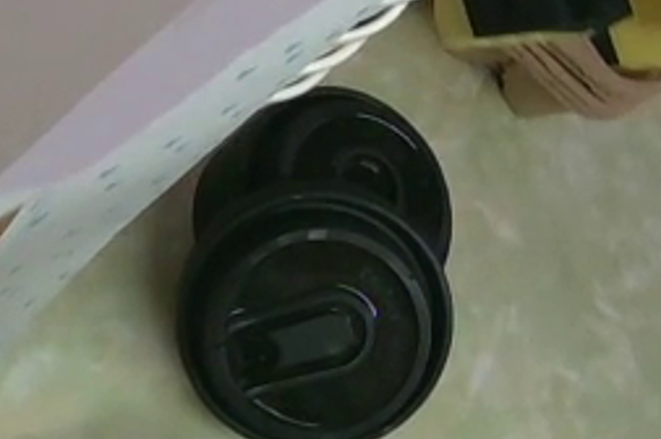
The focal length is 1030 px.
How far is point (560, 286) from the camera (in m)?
0.462
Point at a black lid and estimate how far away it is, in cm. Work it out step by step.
Position in the image: (314, 304)
Opposite edges: (178, 318), (450, 318)
Size in the image = 450 - 178 = 272 px
Real size ≈ 8.7 cm
Distance = focal length × real size / size in the image = 1030 × 8.7 / 272 = 32.9 cm
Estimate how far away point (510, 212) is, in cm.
46.4
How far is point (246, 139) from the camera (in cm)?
35.8
